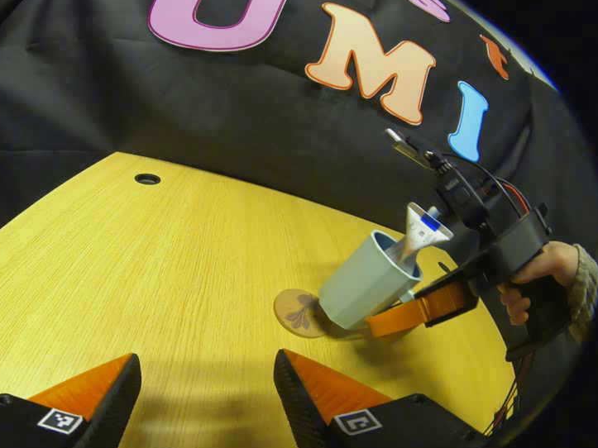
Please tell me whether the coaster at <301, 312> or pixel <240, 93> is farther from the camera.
pixel <240, 93>
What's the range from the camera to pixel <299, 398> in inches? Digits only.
3.7
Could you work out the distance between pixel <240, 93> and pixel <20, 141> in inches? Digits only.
20.2
